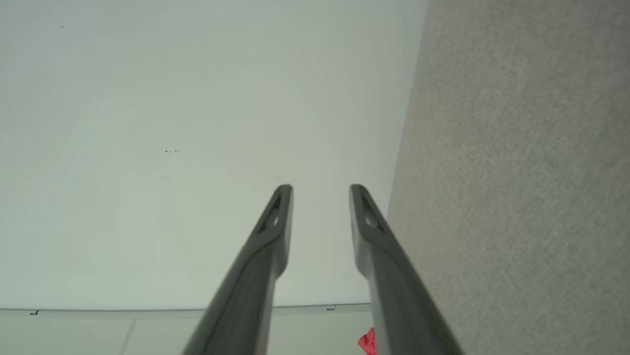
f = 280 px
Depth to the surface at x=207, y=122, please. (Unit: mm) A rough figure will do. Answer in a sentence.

From where the picture was taken, the surface at x=207, y=122 is about 631 mm away.

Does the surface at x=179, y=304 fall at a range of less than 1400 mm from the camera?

yes

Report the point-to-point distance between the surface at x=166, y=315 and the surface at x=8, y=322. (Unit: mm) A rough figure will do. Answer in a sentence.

Taking depth into account, the surface at x=166, y=315 and the surface at x=8, y=322 are 522 mm apart.

